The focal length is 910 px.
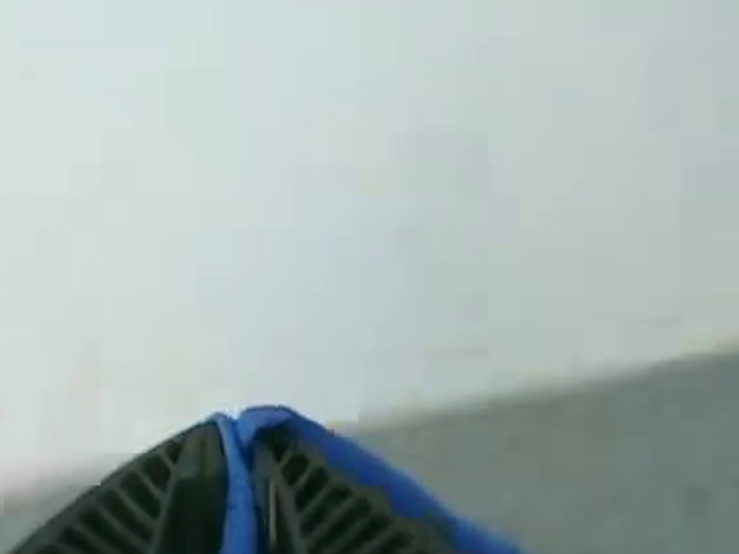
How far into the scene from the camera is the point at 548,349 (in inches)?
22.34

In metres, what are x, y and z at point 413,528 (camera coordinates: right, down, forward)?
(0.005, 0.029, 0.105)

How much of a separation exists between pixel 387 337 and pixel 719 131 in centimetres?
21.0

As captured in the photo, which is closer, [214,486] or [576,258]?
[214,486]

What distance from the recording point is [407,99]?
45.5cm

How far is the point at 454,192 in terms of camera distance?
0.49 m

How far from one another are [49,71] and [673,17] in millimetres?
302

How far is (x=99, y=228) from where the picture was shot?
44.9 cm

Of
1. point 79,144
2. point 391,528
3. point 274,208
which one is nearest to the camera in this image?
point 391,528

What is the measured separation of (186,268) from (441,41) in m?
0.17

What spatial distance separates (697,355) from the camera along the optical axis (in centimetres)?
58.4

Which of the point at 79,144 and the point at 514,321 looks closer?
the point at 79,144

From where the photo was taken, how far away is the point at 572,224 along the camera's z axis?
0.52m

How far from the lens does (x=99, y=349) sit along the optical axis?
490mm

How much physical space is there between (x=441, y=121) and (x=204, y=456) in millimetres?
364

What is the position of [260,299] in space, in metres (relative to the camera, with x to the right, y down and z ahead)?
(-0.060, 0.012, 0.498)

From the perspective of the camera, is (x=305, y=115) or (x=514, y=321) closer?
(x=305, y=115)

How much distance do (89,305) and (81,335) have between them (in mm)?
21

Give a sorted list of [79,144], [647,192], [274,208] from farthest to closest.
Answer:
[647,192], [274,208], [79,144]

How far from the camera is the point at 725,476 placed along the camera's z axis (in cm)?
50.9

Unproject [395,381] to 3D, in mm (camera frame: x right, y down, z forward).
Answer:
(16, 64, 556)

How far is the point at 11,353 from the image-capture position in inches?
18.83

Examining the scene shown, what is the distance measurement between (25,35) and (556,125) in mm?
266
